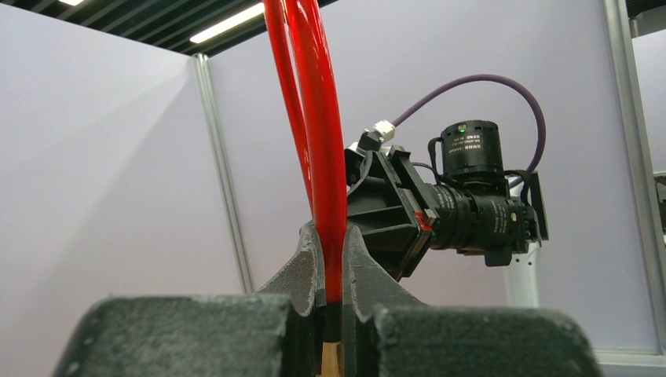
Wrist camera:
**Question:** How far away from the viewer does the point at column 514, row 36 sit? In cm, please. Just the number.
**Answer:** 71

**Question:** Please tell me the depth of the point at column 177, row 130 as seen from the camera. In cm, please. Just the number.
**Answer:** 95

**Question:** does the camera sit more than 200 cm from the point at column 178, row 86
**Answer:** Nope

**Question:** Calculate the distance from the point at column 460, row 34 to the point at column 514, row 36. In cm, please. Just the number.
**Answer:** 11

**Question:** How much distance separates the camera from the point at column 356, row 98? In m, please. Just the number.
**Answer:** 0.87

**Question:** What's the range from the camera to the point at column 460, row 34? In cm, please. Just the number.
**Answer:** 76

